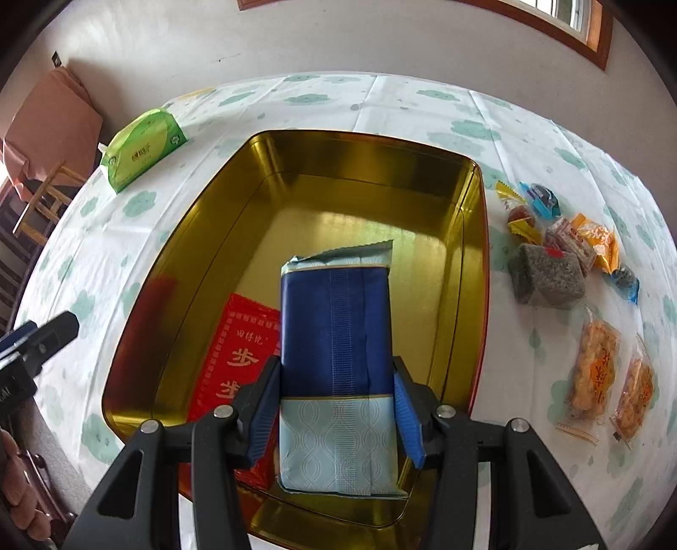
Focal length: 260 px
### Judging sizes from this photo as if everything were the same distance away, would you underestimate or overestimate the size of the blue-ended packet at (337, 407) relative to the blue packet at (541, 199)?
overestimate

### If this photo were mirrored by mistake, on which side of the blue packet at (541, 199) would the blue-ended packet at (337, 407) appear, right or left?
right

### If I put my fingers on the left side of the blue-ended packet at (337, 407), from the camera's view, are they between the blue-ended packet at (337, 407) and the blue packet at (541, 199)?
no

### If the image is covered over from the top downward, is the blue packet at (541, 199) hidden before the blue-ended packet at (337, 407)?
yes

### With y measured upward from the image's bottom edge, which of the blue-ended packet at (337, 407) or the blue packet at (541, 199) comes first when sorting by y descending?
the blue packet

